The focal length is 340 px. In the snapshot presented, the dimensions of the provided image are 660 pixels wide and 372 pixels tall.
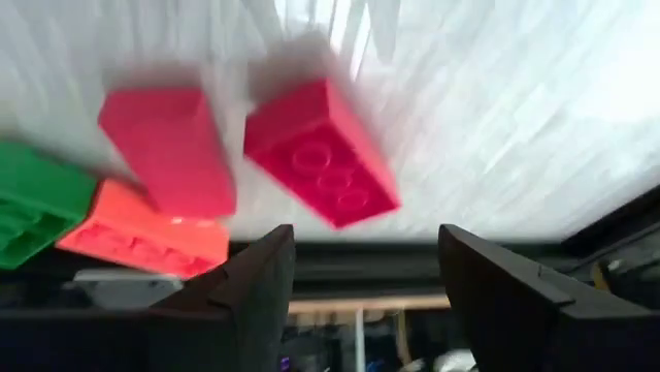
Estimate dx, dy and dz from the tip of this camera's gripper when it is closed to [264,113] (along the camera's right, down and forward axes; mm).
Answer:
(-32, -43, 2)

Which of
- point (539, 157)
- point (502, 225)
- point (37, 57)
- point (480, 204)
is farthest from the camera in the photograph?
point (502, 225)

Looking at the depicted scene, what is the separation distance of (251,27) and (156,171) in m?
0.062

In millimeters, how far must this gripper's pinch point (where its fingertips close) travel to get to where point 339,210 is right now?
32

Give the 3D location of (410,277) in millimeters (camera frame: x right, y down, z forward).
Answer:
(61, 68, 249)

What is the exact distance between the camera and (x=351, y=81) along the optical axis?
0.370 feet

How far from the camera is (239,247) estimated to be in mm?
203

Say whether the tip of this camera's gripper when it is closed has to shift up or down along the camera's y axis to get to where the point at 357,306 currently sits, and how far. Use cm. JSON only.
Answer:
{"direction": "down", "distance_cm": 9.1}

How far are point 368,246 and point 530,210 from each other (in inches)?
3.96

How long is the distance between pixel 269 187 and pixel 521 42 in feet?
0.373

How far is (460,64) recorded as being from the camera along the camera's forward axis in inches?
4.39

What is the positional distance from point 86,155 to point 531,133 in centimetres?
18.3

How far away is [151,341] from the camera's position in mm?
37

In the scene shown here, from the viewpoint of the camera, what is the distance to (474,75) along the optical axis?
11.5 cm

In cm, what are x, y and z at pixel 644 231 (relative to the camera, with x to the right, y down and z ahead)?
(19.7, 2.9, 20.7)

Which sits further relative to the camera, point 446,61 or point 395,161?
point 395,161

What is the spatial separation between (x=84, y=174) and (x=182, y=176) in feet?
0.145

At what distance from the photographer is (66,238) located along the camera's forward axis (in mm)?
136

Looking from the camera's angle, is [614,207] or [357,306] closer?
[614,207]

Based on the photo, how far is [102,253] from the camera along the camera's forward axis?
0.490 feet

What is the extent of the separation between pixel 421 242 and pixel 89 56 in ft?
0.647

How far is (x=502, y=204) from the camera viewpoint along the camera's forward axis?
0.627 feet

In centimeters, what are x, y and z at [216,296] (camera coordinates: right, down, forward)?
(-2.1, 2.0, 6.2)

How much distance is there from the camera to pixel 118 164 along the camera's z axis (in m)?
0.134

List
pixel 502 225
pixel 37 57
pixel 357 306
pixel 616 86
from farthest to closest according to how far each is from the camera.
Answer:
pixel 357 306, pixel 502 225, pixel 616 86, pixel 37 57

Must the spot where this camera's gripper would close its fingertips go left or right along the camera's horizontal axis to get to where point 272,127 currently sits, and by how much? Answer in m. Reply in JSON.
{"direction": "left", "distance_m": 0.028}

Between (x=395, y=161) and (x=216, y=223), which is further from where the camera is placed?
(x=216, y=223)
